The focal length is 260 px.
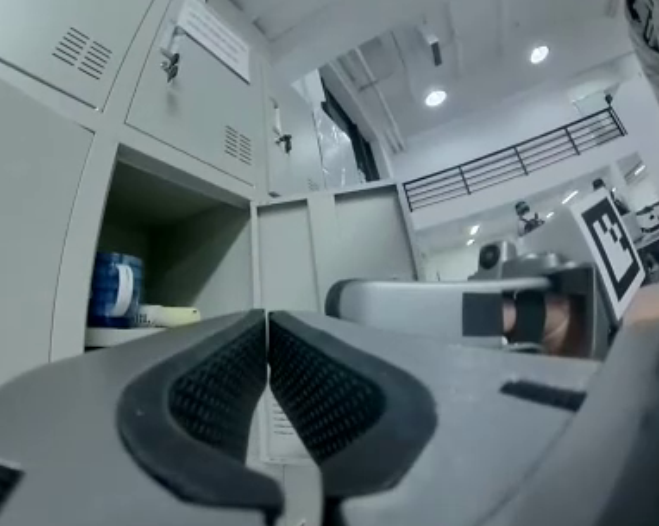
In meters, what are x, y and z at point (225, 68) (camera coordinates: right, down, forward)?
(-0.203, -0.394, 0.400)

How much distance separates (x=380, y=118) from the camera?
5.29 m

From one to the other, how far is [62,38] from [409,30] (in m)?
5.06

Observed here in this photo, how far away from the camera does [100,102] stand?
183 mm

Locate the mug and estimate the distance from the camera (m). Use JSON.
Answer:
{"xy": [116, 290], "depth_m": 0.250}

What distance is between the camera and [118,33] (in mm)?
185

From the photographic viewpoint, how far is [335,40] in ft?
4.20

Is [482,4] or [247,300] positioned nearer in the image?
[247,300]

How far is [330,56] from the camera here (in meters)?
1.41

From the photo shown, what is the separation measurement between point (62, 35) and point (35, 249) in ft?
0.85

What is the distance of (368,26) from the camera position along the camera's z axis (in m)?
1.21

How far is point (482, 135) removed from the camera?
17.402ft

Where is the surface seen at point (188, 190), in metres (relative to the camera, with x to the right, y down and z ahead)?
(-0.246, -0.120, 0.400)

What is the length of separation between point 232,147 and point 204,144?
0.07 metres

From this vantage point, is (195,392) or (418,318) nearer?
(195,392)

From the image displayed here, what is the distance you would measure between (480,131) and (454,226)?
89.24 inches

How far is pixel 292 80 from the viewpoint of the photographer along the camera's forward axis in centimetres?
153.9

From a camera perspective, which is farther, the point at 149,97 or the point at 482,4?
the point at 482,4
